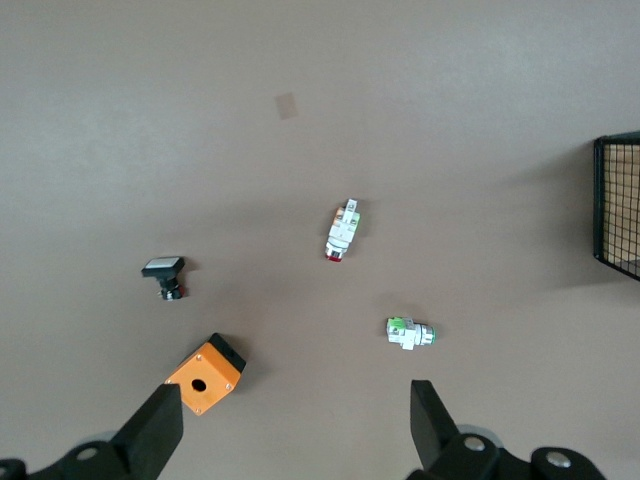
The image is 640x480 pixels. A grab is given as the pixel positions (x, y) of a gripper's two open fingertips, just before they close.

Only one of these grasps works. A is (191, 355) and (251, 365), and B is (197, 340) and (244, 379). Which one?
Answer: B

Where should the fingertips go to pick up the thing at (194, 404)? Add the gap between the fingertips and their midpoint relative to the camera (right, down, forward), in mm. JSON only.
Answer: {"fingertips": [[200, 339], [240, 382]], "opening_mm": 86, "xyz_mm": [-148, 169, 560]}

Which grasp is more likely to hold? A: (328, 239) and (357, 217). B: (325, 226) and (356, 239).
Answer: B

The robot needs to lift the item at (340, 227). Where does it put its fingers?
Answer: [[325, 222], [360, 235]]

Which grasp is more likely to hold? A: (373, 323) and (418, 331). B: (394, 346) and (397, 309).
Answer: B

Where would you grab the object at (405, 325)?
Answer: [[393, 304], [415, 350]]

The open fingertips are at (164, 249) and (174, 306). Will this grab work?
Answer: Yes

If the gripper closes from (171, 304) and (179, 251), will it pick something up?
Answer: Yes

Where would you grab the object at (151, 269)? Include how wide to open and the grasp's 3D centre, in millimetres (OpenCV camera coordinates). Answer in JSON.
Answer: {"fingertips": [[156, 293], [186, 257]], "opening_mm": 78, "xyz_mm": [-221, 46, 561]}

